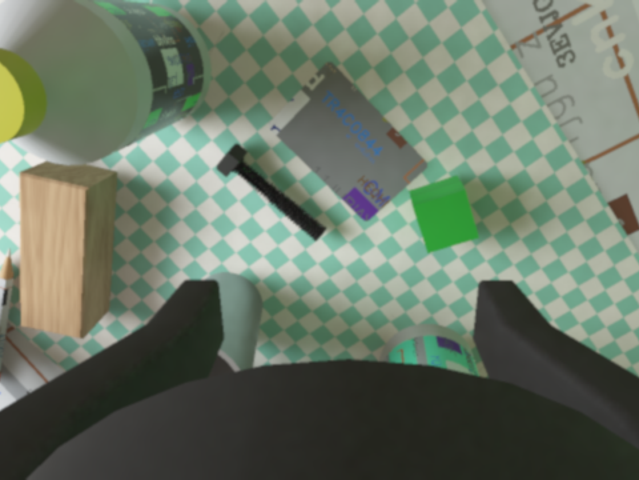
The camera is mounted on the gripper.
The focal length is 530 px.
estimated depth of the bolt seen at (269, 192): 12.6in
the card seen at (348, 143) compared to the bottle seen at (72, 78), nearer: the bottle
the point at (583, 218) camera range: 12.6in
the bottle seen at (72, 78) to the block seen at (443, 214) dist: 7.6in
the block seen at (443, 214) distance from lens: 11.7in
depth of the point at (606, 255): 12.9in
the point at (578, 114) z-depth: 11.8in
